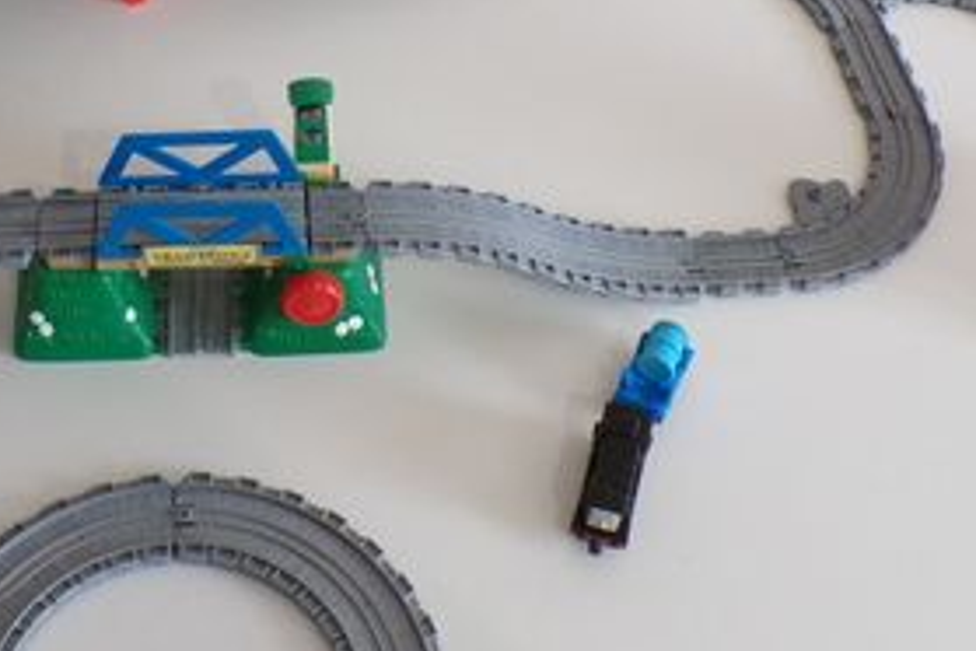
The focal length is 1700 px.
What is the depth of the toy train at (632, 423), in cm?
91.4
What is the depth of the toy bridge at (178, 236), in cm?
93.5
